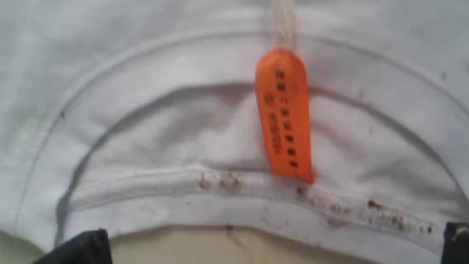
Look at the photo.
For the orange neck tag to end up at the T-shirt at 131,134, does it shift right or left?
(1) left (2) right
(1) left
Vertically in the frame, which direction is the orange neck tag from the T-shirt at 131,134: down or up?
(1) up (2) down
(1) up
